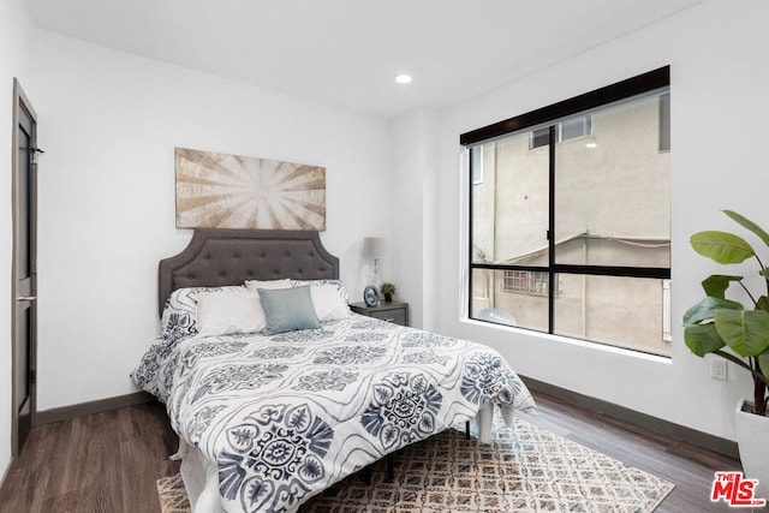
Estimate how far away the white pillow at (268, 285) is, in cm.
341.4
